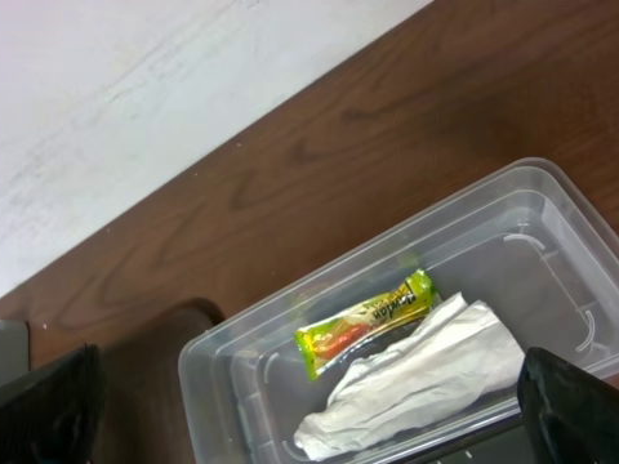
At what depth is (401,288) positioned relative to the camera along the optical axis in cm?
35.8

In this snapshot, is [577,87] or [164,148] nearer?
[577,87]

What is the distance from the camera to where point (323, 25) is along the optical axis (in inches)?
17.63

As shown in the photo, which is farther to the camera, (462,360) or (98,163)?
(98,163)

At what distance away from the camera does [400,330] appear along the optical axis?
0.350m

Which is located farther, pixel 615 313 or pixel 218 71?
pixel 218 71

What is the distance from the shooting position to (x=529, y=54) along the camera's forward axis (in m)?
0.395

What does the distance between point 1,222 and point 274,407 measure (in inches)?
17.06

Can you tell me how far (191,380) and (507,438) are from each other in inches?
9.83

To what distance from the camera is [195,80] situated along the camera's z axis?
1.491ft

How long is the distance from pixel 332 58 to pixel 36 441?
0.486 metres

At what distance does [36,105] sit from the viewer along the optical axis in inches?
16.50

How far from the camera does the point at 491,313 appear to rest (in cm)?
32.0

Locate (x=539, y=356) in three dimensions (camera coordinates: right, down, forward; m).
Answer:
(0.048, 0.026, 0.086)

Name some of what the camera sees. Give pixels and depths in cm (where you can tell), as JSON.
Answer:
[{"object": "yellow-green wrapper", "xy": [365, 324], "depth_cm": 35.9}, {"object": "clear tub", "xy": [595, 259]}, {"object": "white napkin", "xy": [414, 379], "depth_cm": 33.0}]

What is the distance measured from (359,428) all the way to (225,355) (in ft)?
0.453

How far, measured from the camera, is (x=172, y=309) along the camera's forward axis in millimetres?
504

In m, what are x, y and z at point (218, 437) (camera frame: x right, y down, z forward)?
(-0.078, 0.176, 0.356)
